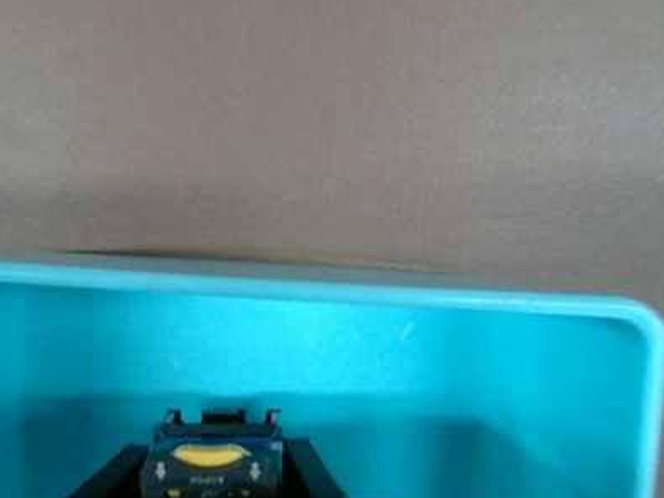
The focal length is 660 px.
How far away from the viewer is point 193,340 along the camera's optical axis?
0.587 feet

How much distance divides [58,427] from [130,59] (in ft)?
0.342

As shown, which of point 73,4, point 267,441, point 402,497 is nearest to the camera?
point 267,441

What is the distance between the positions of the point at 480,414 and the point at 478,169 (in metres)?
0.065

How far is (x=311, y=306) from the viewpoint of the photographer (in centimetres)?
18.1

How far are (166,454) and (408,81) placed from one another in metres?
0.111

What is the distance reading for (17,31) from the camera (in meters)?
0.167

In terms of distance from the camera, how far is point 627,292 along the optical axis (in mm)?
186

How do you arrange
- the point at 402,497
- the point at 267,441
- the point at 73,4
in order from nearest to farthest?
the point at 267,441
the point at 73,4
the point at 402,497

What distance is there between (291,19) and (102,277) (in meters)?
0.096

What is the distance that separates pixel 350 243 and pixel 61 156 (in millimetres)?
82

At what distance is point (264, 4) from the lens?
0.171 m

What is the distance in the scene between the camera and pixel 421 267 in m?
0.181

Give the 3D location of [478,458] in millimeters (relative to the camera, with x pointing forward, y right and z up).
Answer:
(181, 39, -56)

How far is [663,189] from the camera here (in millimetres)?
184

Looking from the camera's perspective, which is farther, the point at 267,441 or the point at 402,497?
the point at 402,497

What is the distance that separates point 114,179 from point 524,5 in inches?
4.69

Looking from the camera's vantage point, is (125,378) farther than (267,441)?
Yes

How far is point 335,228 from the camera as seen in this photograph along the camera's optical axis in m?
0.178

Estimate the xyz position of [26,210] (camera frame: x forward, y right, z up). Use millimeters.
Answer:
(172, -84, 11)

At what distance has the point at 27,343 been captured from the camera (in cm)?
17.2

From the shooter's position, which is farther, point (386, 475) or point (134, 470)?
point (386, 475)

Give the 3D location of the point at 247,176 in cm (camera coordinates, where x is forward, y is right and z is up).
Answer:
(17.5, -2.3, 2.0)
